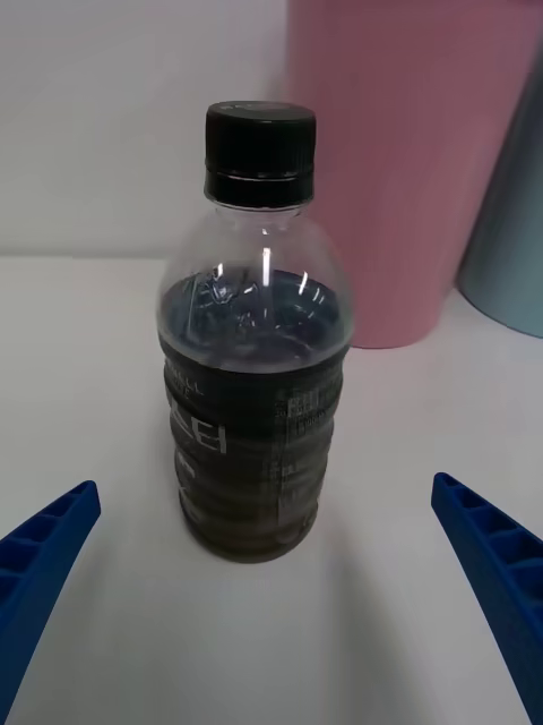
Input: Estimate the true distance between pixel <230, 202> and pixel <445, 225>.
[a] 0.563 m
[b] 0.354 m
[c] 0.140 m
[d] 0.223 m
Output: [d] 0.223 m
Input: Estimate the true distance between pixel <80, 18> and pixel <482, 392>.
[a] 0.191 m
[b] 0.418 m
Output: [b] 0.418 m
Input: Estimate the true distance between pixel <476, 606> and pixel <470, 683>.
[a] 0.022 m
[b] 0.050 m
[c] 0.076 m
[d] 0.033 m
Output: [d] 0.033 m
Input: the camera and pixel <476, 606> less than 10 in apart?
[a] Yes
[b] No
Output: [a] Yes
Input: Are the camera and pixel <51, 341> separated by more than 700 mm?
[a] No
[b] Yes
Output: [a] No
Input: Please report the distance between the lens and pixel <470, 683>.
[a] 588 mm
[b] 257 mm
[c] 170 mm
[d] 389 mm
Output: [c] 170 mm
